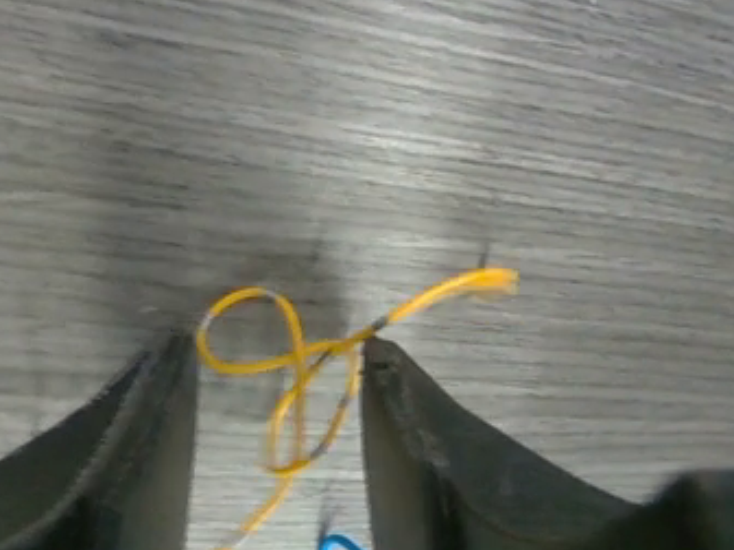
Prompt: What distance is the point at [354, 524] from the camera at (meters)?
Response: approximately 0.179 meters

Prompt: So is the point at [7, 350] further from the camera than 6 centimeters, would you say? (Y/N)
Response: Y

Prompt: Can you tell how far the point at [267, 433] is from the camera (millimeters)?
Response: approximately 163 millimeters

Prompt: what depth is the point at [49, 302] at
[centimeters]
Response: approximately 13.9 centimeters

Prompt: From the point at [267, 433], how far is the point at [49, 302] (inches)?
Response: approximately 1.9 inches

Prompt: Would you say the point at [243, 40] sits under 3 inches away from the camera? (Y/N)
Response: N

